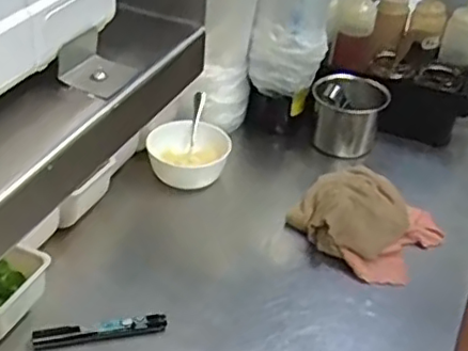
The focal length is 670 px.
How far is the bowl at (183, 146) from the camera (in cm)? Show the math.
Opposite edges: (158, 179), (220, 127)
Physical size ≈ 10.6 cm
Apparent size = sqrt((220 - 158)^2 + (179 - 127)^2) = 81 px
Distance from the camera = focal length * physical size / apparent size = 670 * 10.6 / 81 = 87.7 cm
